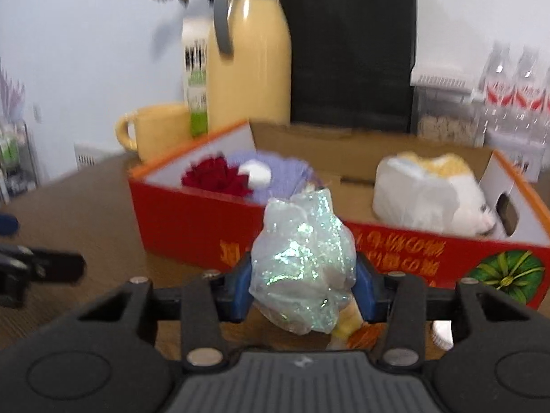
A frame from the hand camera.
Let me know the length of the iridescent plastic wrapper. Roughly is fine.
6 cm

